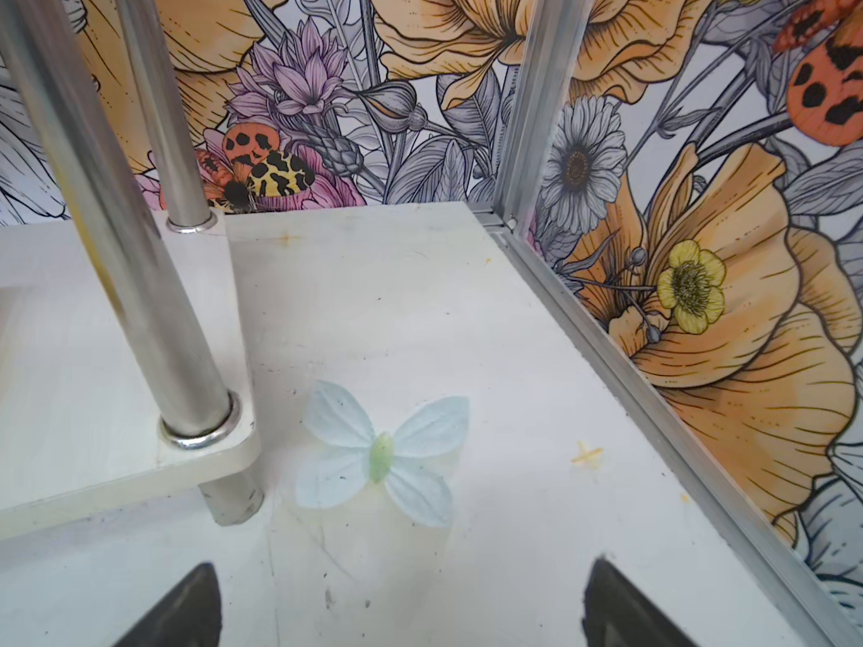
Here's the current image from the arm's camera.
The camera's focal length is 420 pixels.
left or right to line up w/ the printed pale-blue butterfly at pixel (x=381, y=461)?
left

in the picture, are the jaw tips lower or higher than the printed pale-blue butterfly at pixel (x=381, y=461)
Lower

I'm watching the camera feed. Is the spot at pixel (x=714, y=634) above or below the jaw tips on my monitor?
Below

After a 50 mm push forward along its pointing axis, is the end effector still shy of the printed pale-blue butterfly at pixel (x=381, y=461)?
Yep

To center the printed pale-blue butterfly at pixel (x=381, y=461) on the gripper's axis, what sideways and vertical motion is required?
14 mm to the left, then 80 mm down

